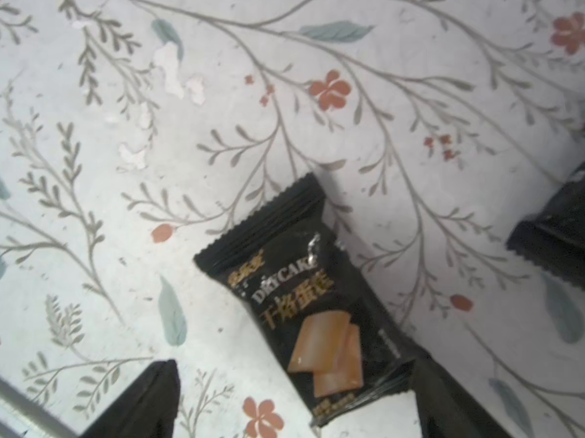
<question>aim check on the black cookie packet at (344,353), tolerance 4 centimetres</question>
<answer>yes</answer>
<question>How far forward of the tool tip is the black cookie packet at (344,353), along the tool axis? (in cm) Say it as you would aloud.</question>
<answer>two centimetres</answer>
